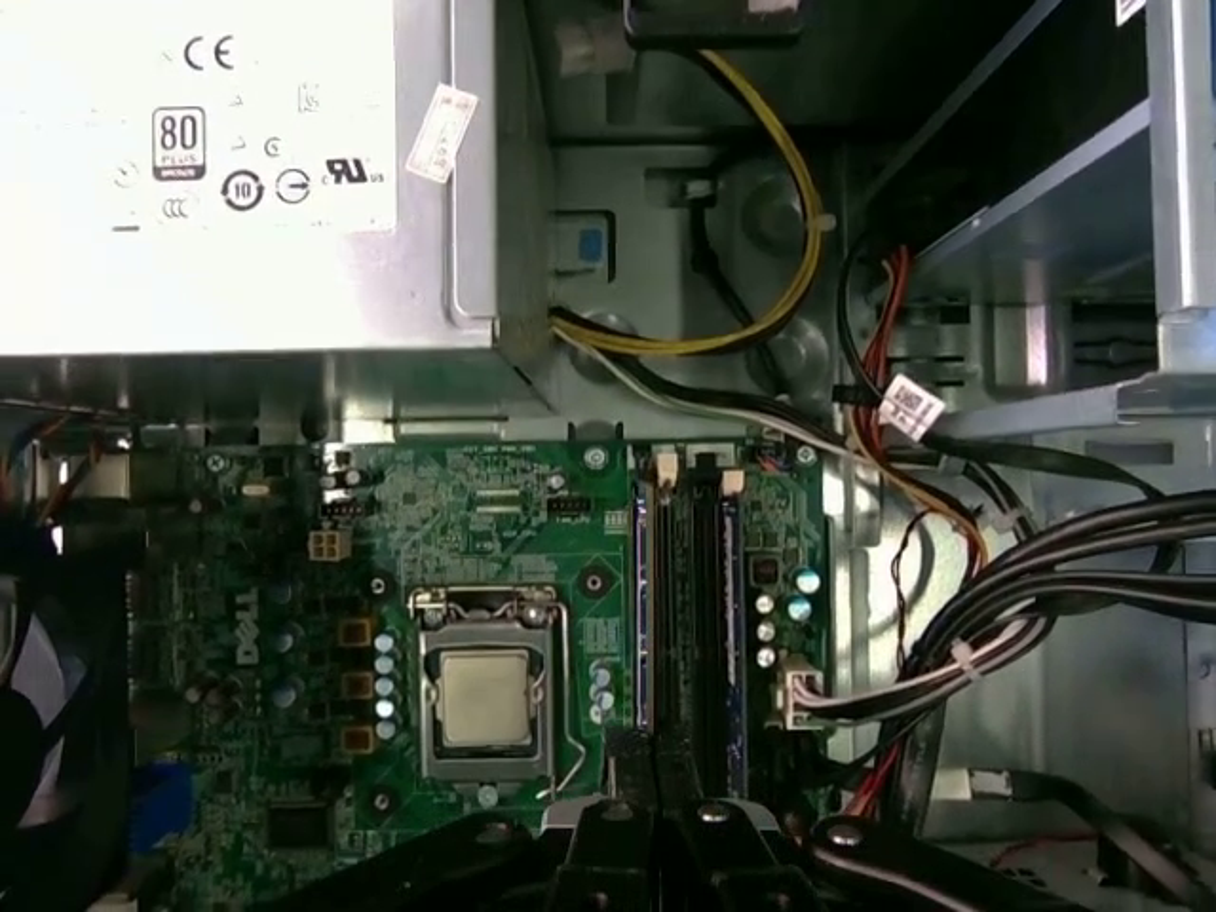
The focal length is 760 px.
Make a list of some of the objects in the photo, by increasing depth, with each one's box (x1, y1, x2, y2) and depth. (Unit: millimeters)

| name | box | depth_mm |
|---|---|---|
| black cable bundle | [847, 490, 1216, 750] | 193 |
| black cooling fan | [0, 517, 139, 912] | 193 |
| red cable | [846, 747, 901, 815] | 211 |
| red cable | [859, 245, 912, 452] | 224 |
| black cable bundle | [967, 768, 1216, 912] | 229 |
| yellow cable | [849, 408, 990, 568] | 240 |
| silver CPU processor | [408, 587, 564, 785] | 254 |
| green motherboard | [131, 441, 830, 910] | 258 |
| black cable bundle | [688, 201, 790, 397] | 270 |

